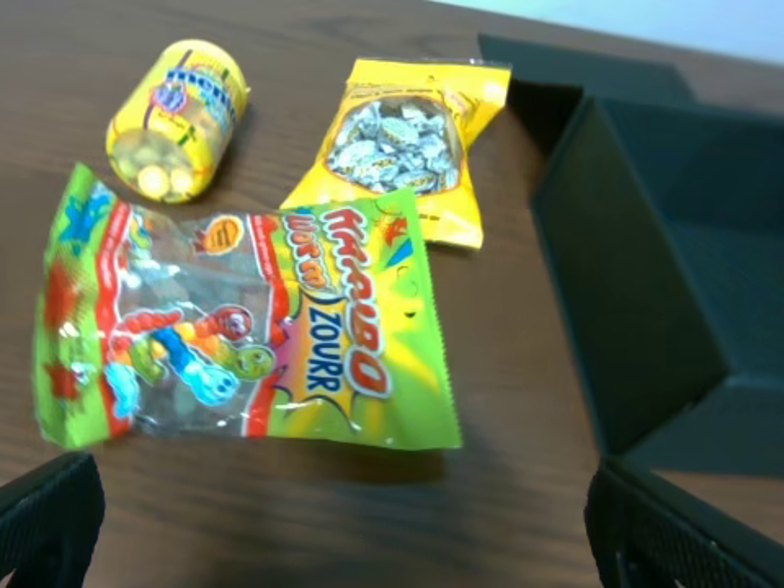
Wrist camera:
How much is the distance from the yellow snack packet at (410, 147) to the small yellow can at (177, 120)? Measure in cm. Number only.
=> 13.4
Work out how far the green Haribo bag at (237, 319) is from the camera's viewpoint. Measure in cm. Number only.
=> 23.0
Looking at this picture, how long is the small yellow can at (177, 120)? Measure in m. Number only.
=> 0.098
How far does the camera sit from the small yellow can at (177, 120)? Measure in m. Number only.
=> 0.265
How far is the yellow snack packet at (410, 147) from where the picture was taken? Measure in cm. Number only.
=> 31.6
